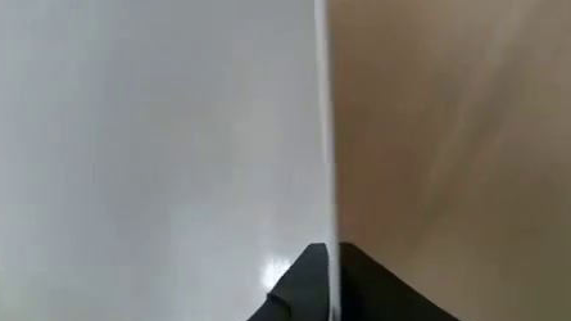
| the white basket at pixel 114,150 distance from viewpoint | 16.5 centimetres. |
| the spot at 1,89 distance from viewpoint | 17.3 centimetres. |
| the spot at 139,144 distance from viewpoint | 16.3 centimetres. |
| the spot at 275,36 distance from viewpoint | 14.7 centimetres. |
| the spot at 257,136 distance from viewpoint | 15.2 centimetres. |
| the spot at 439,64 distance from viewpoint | 13.6 centimetres. |
